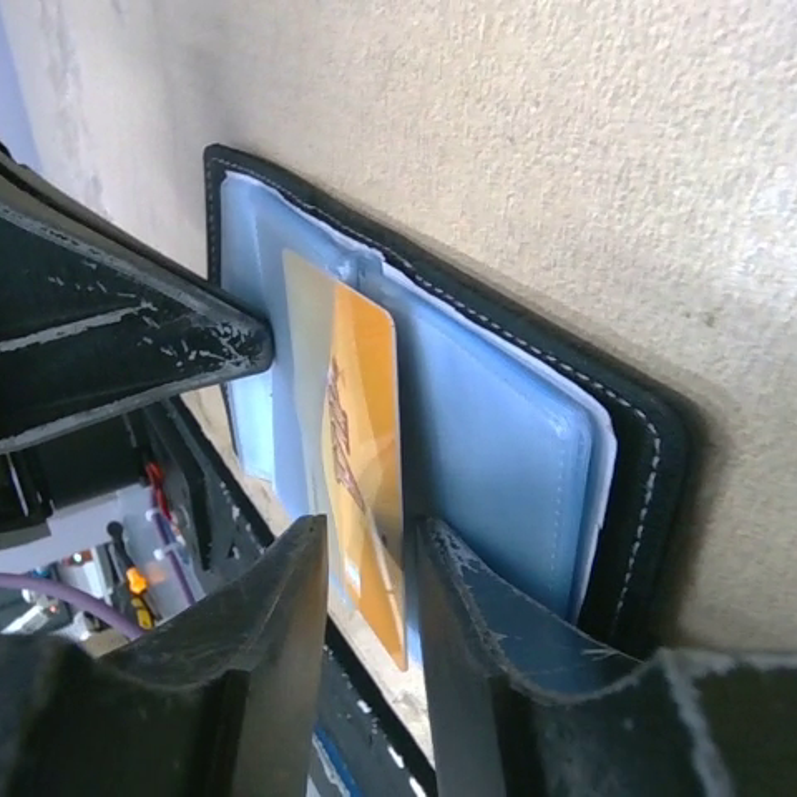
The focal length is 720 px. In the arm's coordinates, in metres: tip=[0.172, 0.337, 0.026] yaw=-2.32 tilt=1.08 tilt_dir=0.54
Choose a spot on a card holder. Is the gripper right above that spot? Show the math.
Card holder: at (543, 447)
Going straight down, the gripper lands at: (388, 529)
Gap right in the image ~ 0.035 m
Gap up in the image ~ 0.041 m
Image right, in the arm's axes = (cos(yaw), sin(yaw)) = (cos(-2.32), sin(-2.32)) = (-0.681, -0.732)
Image up, in the arm's axes = (-sin(yaw), cos(yaw)) = (0.732, -0.681)
Move = gap right * image right + gap up * image up = 0.035 * (-0.681, -0.732) + 0.041 * (0.732, -0.681) = (0.006, -0.054) m
New position = tip + move = (0.172, 0.337) + (0.006, -0.054) = (0.178, 0.283) m
Length of the move = sqrt(0.006**2 + (-0.054)**2) = 0.054 m
Lined up (within 0.02 m)? 0.054 >= 0.02, so no
